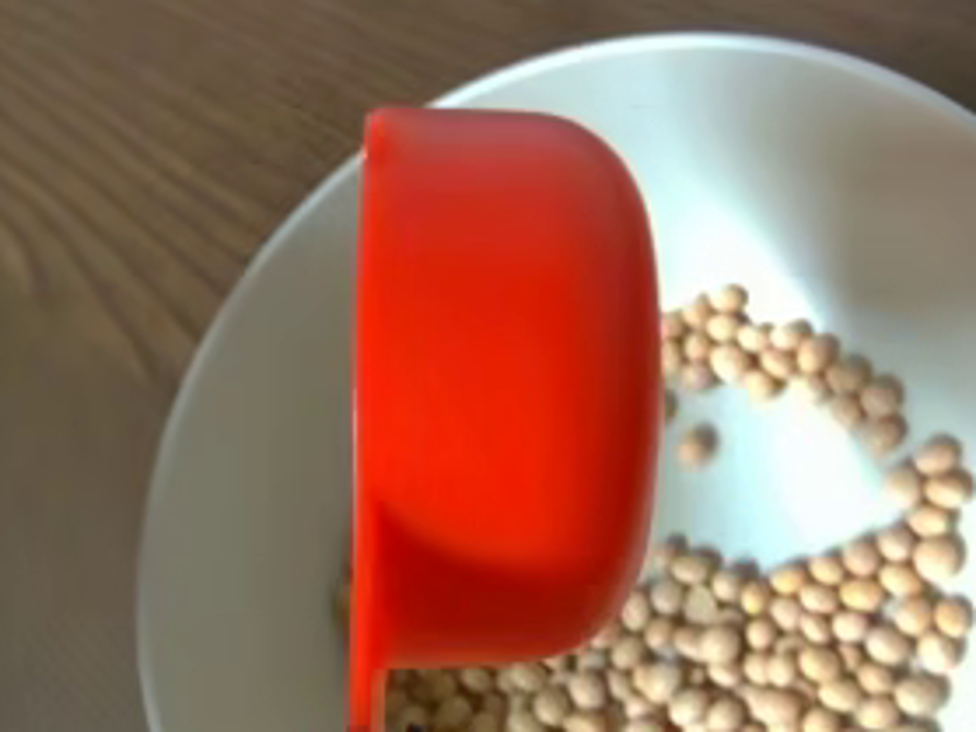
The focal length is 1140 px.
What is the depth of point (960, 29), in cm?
26.5
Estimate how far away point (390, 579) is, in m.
0.095
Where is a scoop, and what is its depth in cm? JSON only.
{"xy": [508, 295], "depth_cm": 9.6}
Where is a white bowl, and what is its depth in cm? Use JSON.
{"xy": [841, 194], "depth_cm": 19.0}
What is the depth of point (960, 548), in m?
0.198
